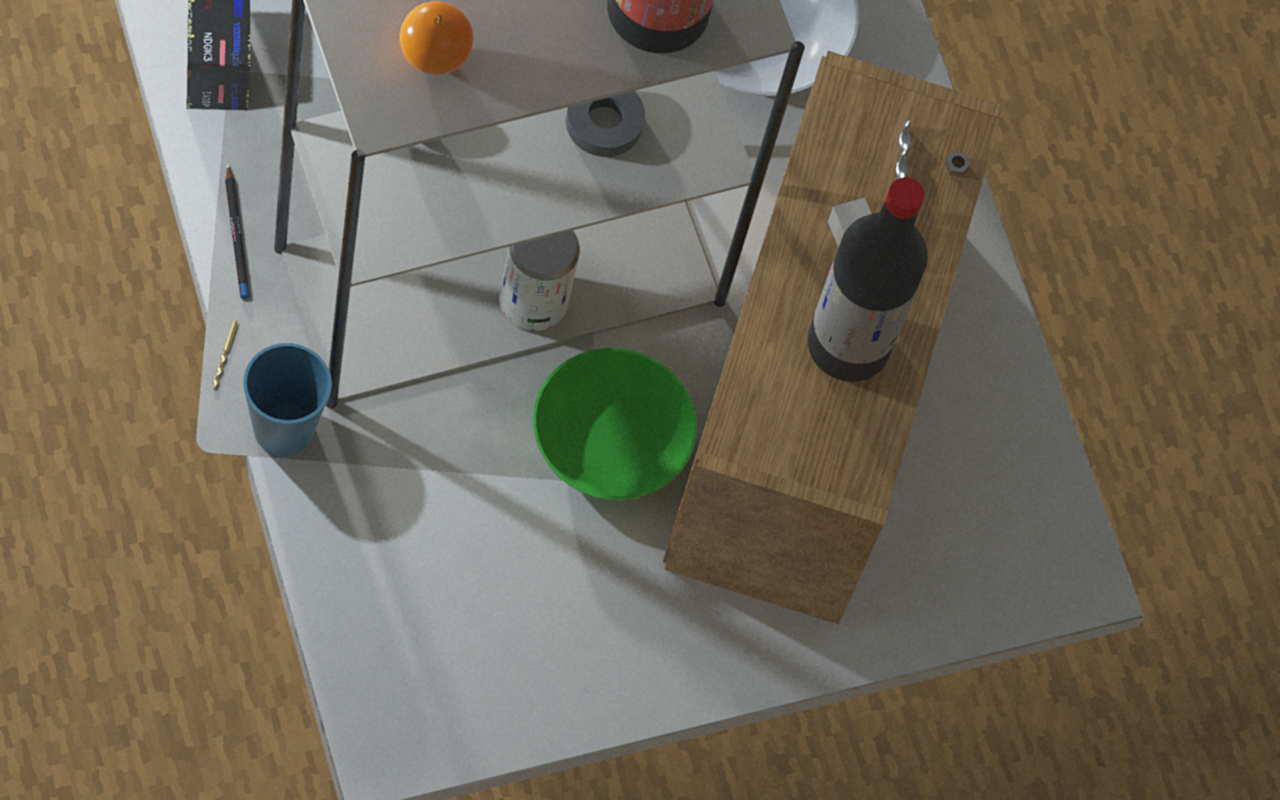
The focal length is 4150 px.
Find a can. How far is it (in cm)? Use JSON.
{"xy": [539, 281], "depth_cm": 384.0}
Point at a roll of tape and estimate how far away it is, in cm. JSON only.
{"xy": [605, 137], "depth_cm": 372.9}
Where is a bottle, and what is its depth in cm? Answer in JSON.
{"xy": [870, 287], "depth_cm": 351.9}
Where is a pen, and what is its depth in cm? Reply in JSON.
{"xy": [236, 235], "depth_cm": 394.7}
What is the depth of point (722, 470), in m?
3.642
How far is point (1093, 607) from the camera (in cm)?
390.3
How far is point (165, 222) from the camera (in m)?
4.783
